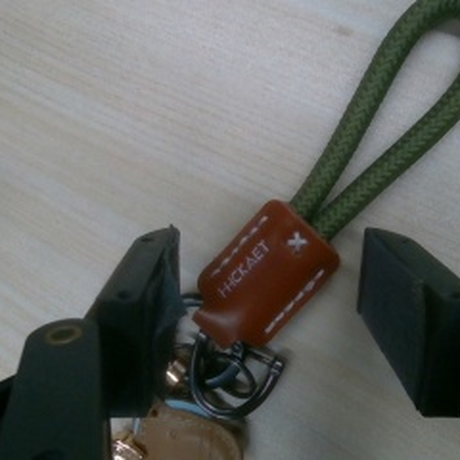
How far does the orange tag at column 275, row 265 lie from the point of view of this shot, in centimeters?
10.6 cm
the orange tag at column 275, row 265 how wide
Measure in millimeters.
25 mm
